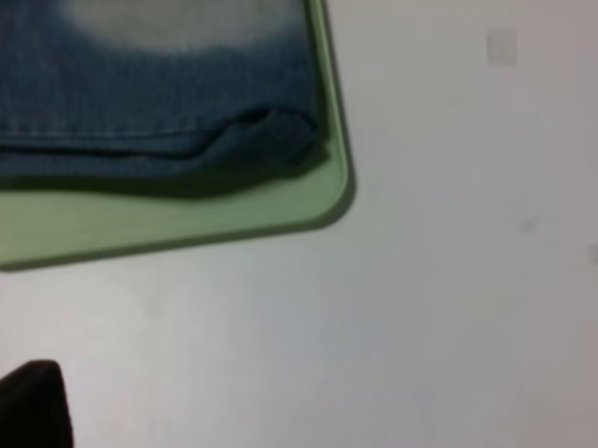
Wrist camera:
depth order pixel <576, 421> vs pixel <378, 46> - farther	pixel <378, 46>
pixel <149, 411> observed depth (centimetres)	40.9
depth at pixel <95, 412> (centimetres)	41.0
